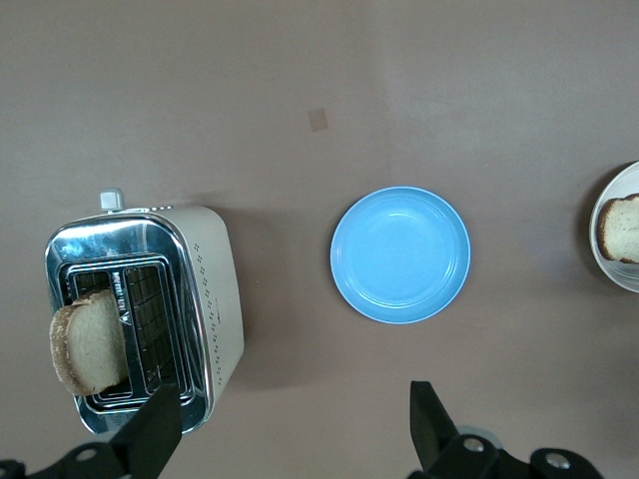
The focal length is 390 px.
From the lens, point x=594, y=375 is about 60 centimetres away.
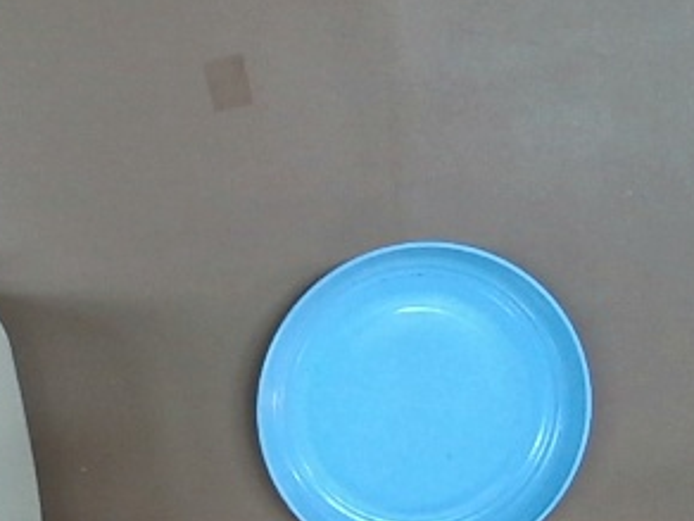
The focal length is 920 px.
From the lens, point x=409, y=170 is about 57 centimetres away.
